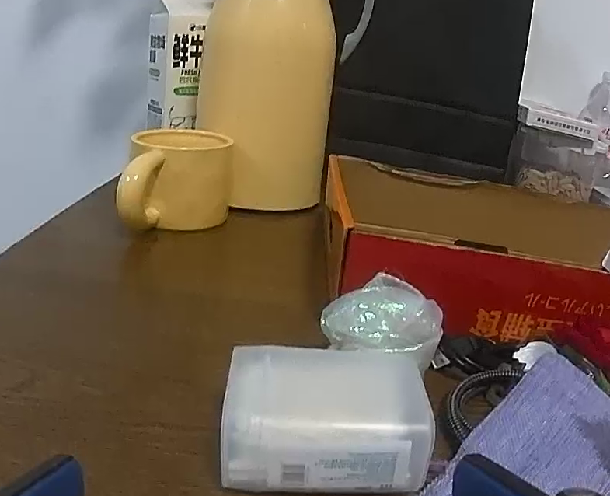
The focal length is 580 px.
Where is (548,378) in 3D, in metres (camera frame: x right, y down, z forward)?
(0.131, 0.067, 0.287)

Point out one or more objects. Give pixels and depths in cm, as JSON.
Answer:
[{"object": "yellow jug", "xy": [270, 78], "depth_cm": 54.5}, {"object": "red carton", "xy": [530, 280], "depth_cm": 33.9}]

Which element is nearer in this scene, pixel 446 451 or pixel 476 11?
pixel 446 451

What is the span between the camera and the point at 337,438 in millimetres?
212

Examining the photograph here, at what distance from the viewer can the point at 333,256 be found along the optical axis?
391 millimetres

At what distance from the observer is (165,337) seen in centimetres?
33.7

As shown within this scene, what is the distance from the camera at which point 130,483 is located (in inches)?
8.67

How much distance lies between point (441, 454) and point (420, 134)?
500 millimetres

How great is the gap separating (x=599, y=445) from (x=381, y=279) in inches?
5.64

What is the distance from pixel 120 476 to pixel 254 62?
1.382 ft

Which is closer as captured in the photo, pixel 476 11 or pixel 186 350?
pixel 186 350

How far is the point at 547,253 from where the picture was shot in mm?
573

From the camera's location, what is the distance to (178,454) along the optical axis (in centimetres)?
24.2

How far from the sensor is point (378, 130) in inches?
27.56

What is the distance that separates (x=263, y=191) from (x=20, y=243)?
241 mm

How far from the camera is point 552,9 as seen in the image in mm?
727

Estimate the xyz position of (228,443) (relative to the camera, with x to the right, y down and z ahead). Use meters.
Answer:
(-0.029, 0.073, 0.207)

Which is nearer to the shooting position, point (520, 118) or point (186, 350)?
point (186, 350)
